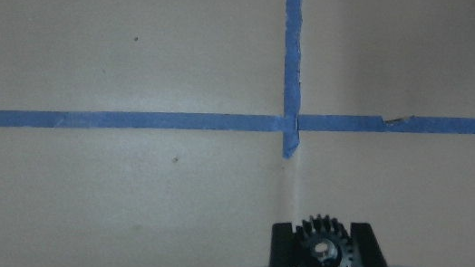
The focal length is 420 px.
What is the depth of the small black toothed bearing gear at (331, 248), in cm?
13.5
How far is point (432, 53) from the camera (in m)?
0.25
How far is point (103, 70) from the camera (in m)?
0.25
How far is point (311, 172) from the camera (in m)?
0.26
